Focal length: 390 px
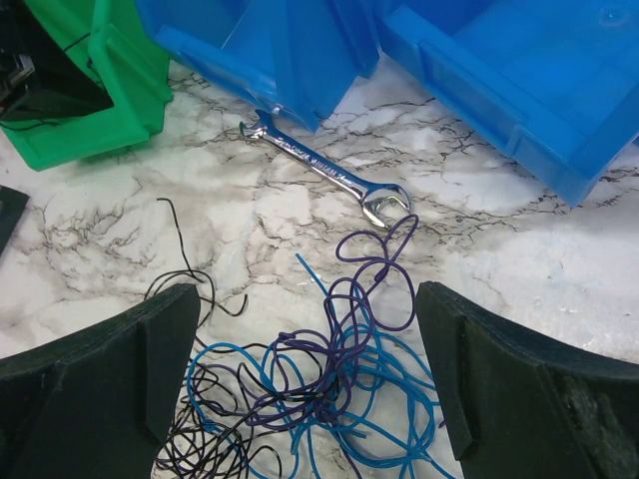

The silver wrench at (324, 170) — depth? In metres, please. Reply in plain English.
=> 0.264 m or so.
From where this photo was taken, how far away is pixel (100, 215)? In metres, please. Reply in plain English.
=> That's 0.329 m.
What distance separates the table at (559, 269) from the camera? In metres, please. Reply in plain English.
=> It's 0.204 m away.
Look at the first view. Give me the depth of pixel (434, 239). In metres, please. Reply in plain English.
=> Depth: 0.231 m.
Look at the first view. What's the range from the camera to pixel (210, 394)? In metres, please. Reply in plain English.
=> Looks like 0.248 m.
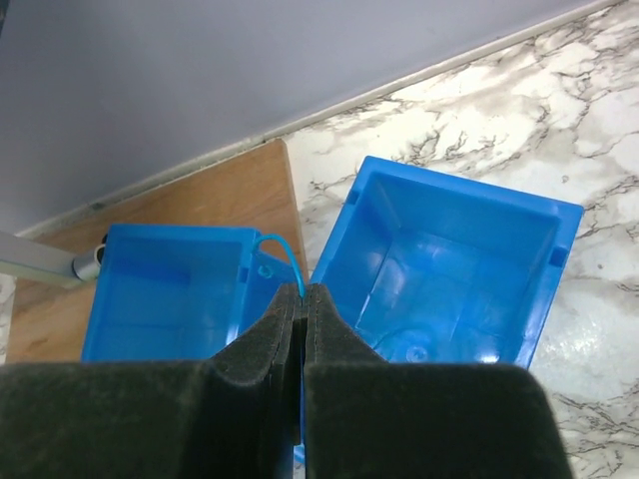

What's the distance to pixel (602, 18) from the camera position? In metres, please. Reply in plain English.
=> It's about 0.392 m away.
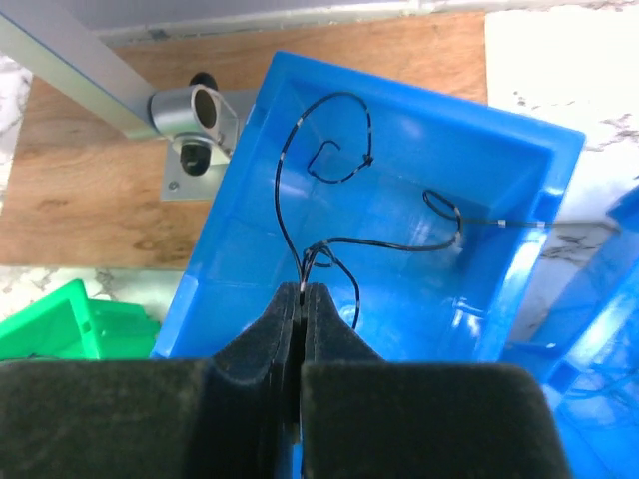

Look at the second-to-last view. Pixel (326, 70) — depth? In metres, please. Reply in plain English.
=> Its depth is about 0.437 m.
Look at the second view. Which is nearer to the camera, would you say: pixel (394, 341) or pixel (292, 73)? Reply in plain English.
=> That would be pixel (394, 341).
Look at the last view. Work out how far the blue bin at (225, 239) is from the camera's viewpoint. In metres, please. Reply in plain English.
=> It's 0.200 m away.
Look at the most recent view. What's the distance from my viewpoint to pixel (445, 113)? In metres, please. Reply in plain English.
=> Around 0.174 m.
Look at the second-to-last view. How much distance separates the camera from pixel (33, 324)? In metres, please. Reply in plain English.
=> It's 0.519 m away.
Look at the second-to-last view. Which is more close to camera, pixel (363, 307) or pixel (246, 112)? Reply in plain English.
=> The closer one is pixel (363, 307).
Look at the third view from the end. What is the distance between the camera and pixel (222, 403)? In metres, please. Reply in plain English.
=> It's 0.243 m away.
